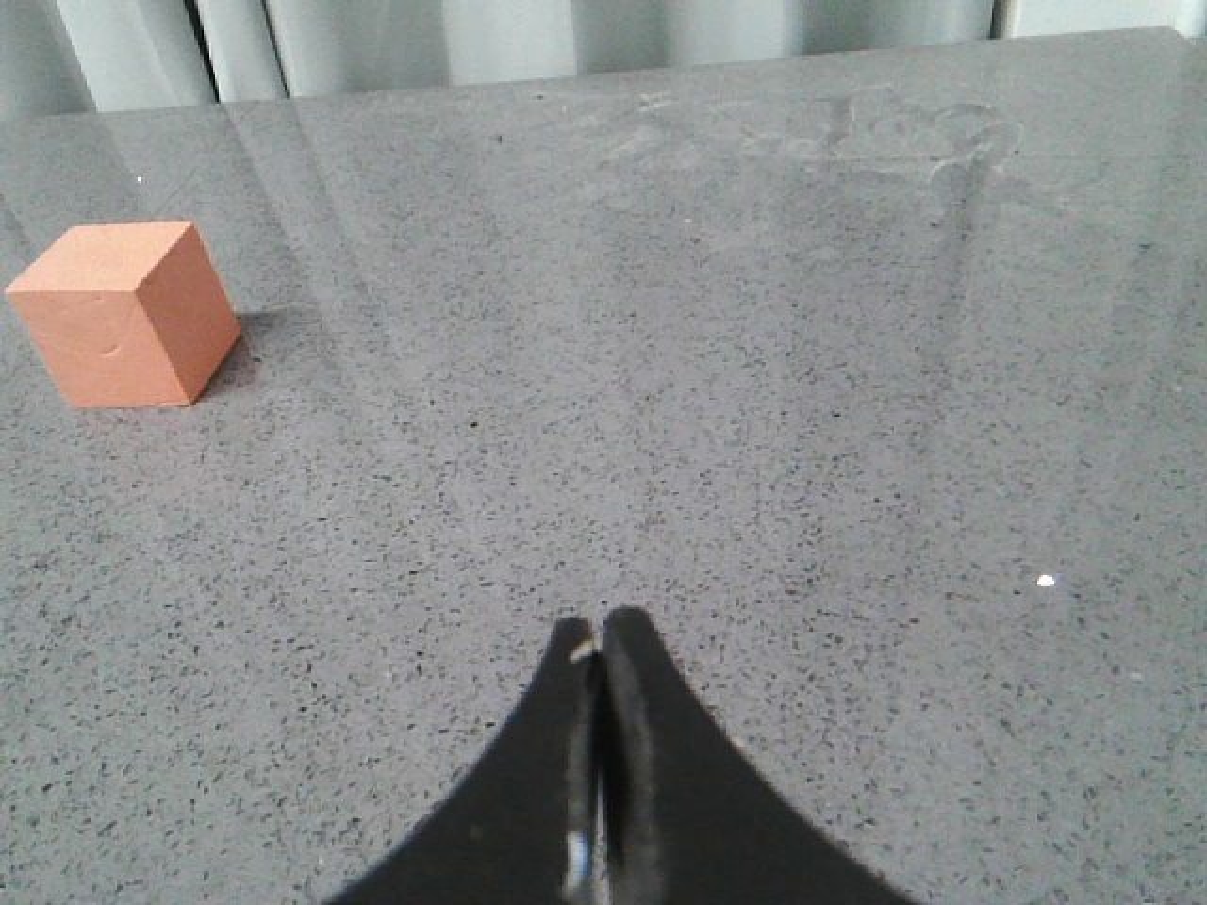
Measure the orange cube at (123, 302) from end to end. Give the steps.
Real span ≈ 9.4 cm
Edge pixels: (81, 226), (181, 404)
Apparent span = √((181 - 81)² + (404 - 226)²) = 204 px
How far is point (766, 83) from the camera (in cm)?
65.4
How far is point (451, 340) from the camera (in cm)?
44.1
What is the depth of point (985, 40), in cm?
67.6
